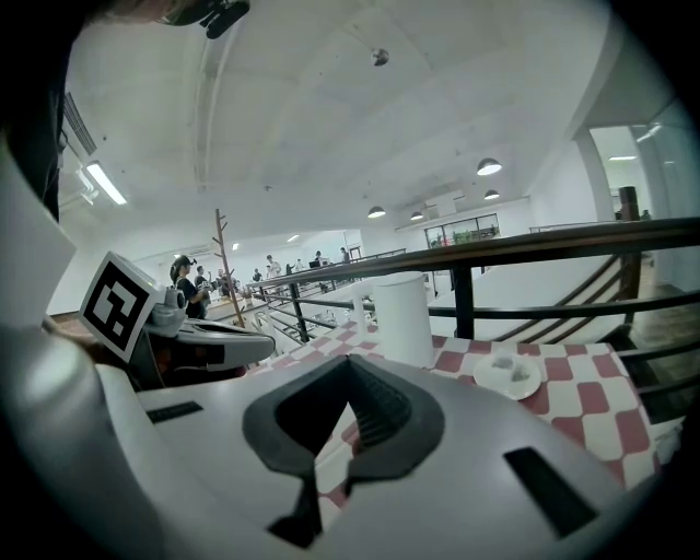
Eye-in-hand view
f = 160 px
What's the difference between how far the point at [281, 165] is and how far the point at [357, 132] is from the camera? Reply in plain English.
Relative to the camera, the point at [281, 165] is deeper than the point at [357, 132] by 0.49 m.
If you measured from the camera, would the point at [481, 226] or the point at [342, 362] be closer? Reply in plain English.
The point at [481, 226] and the point at [342, 362] differ in depth, and the closer of them is the point at [342, 362].
Based on this photo, what's the distance between the point at [481, 226] and the point at [357, 132]? Reply in plain English.
The point at [481, 226] and the point at [357, 132] sit about 5.18 m from each other.
